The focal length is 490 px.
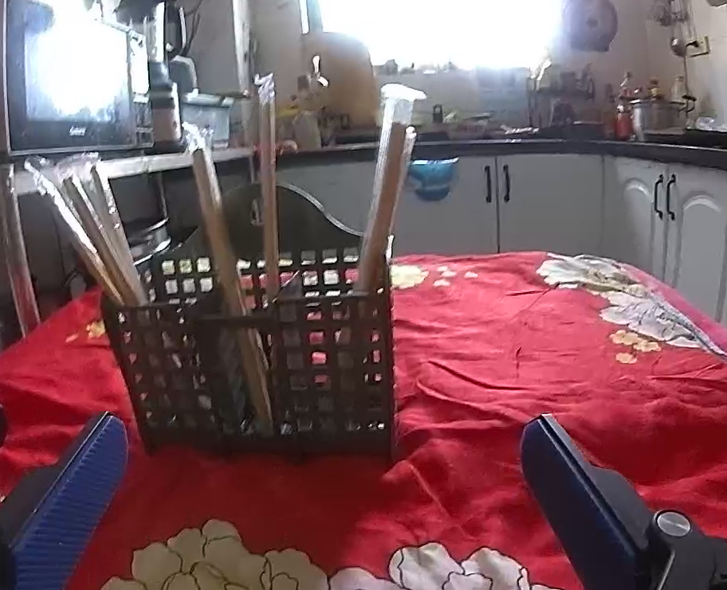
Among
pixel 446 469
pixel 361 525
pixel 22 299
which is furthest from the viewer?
pixel 22 299

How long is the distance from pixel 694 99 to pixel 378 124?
4.176 ft

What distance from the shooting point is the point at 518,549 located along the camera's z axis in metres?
0.199

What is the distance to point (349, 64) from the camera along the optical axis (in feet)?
6.610

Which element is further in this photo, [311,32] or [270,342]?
[311,32]

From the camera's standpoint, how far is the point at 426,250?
167.6cm

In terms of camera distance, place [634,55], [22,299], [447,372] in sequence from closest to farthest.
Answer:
[447,372] → [22,299] → [634,55]

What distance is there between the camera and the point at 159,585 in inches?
7.16

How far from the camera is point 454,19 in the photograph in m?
1.983

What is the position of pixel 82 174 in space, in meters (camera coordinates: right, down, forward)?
(-0.171, -0.074, 0.258)

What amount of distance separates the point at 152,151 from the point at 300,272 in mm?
862

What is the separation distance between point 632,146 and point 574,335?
4.003 ft

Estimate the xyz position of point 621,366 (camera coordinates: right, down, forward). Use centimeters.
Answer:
(20.2, 5.6, 34.3)

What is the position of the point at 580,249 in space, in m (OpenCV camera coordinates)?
(0.790, -0.160, 1.648)

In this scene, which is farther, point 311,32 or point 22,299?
point 311,32

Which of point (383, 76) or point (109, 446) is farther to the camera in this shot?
point (383, 76)

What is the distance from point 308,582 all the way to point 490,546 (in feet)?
0.283

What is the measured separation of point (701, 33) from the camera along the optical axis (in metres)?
1.406

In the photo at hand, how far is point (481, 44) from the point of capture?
1997 mm

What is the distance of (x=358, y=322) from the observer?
0.842 ft

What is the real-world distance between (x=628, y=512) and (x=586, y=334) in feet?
1.217

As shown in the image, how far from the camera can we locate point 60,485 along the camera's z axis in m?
0.073

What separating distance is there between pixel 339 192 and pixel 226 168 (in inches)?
15.64
